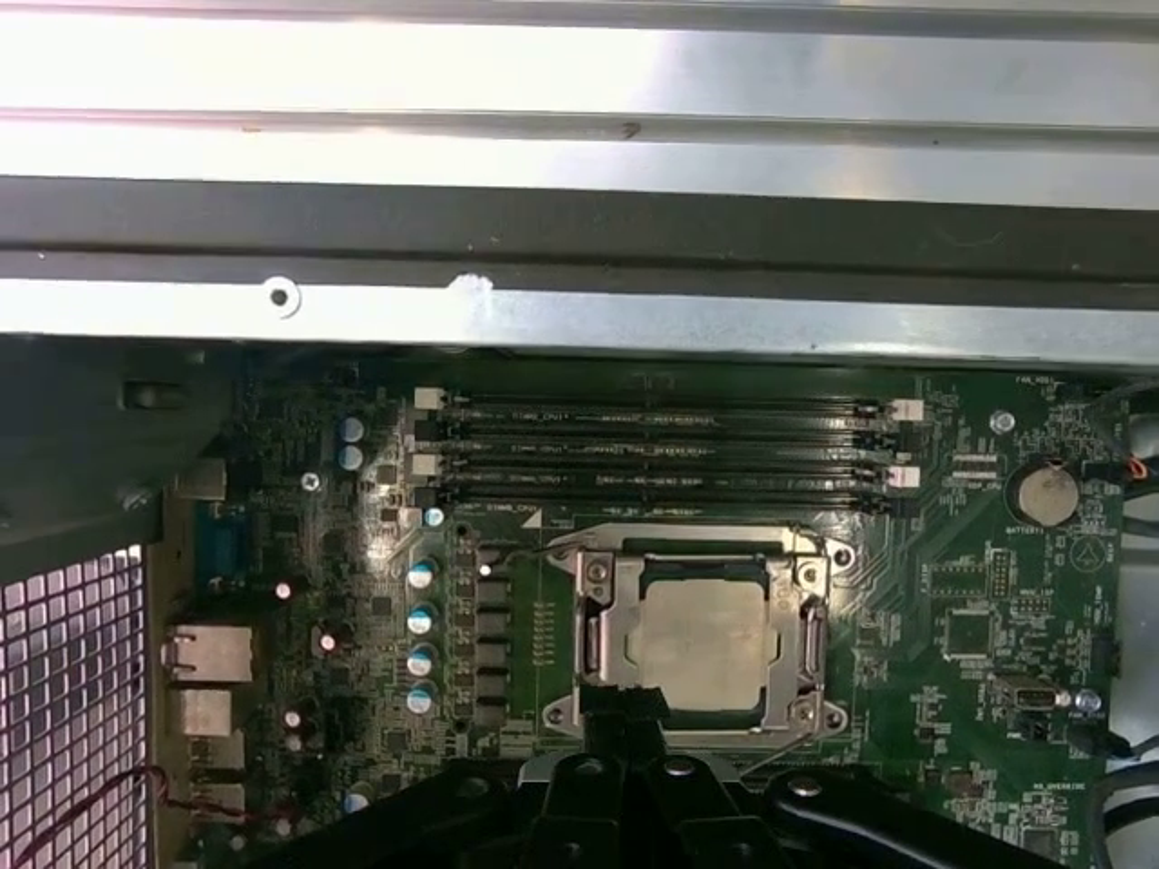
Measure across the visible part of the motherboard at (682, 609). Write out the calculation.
Real size ≈ 30.8 cm
Edge pixels: (189, 608), (1112, 610)
Size in the image = sqrt((1112 - 189)^2 + (610 - 608)^2) = 923 px
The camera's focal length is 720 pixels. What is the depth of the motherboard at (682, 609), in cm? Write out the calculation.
Distance = focal length * real size / size in the image = 720 * 30.8 / 923 = 24.0 cm
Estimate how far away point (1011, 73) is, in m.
0.258
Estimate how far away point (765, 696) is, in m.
0.238
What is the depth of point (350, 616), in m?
0.242
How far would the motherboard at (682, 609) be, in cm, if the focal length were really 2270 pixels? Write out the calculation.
Distance = focal length * real size / size in the image = 2270 * 30.8 / 923 = 75.7 cm
